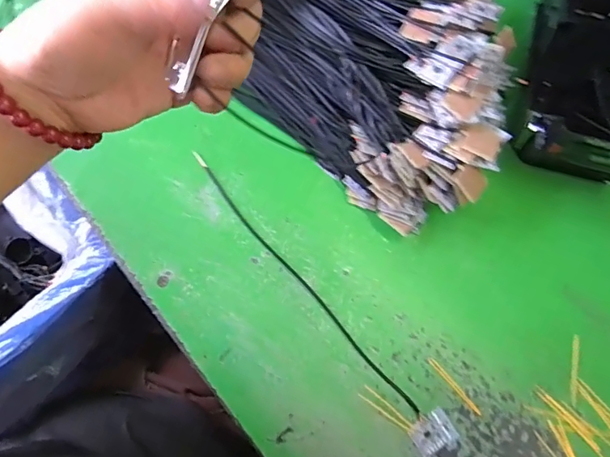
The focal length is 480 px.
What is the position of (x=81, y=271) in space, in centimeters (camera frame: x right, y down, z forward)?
(-20.2, 3.9, 41.8)

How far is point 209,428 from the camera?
1.354 feet

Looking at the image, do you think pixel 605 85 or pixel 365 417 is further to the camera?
pixel 605 85

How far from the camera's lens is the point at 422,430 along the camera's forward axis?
1.242ft

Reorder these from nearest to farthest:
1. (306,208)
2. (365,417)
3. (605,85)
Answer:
(365,417) < (306,208) < (605,85)

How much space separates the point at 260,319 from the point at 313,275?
0.057m

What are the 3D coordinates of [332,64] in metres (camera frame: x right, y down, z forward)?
(0.025, -0.152, 0.436)

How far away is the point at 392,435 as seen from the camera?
0.375 m

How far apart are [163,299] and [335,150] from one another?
0.641 feet

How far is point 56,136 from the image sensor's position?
20.9cm

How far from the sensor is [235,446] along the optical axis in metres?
0.410

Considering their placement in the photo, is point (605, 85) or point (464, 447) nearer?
point (464, 447)

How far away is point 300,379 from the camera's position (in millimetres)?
383

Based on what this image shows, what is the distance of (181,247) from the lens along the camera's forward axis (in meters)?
0.402

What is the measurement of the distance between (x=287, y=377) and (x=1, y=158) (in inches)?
10.24

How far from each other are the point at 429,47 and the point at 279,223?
0.664 ft

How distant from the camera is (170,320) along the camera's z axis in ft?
1.265

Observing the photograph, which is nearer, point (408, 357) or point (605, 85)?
point (408, 357)

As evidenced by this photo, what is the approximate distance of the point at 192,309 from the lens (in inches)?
15.29

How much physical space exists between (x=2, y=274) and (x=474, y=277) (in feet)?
1.634

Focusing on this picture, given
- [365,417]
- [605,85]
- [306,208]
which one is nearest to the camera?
[365,417]

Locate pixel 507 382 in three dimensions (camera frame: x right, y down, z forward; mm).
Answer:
(159, 120, 396)

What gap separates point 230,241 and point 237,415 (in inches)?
5.42
